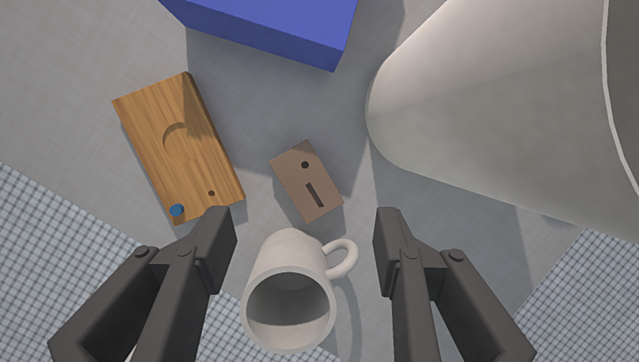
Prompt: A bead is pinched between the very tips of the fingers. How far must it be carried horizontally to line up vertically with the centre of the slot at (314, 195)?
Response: ~20mm

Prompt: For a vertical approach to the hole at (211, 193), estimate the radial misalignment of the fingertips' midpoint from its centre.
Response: ~89mm

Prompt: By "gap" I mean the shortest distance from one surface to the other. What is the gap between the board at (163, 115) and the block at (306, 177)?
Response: ~37mm

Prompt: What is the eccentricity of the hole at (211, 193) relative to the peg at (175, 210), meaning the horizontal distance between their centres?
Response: ~35mm

